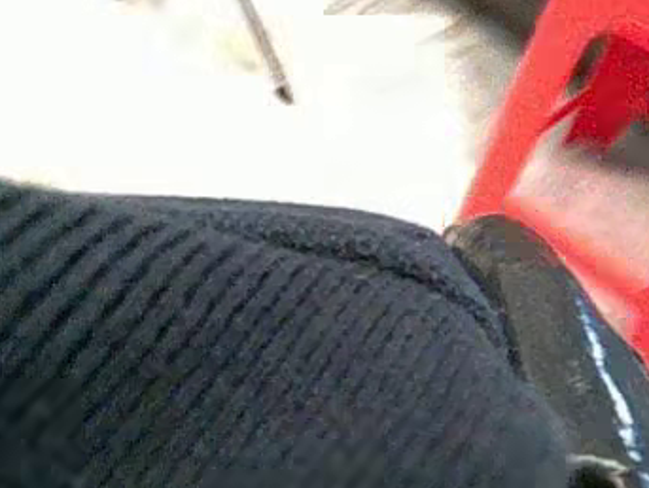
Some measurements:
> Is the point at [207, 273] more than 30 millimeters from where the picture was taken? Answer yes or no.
yes
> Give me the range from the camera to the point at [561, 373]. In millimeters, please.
64
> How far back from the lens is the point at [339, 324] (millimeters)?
64
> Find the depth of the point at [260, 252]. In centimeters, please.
6.4
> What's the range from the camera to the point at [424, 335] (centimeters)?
6.4
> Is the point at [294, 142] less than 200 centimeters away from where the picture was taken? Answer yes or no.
yes
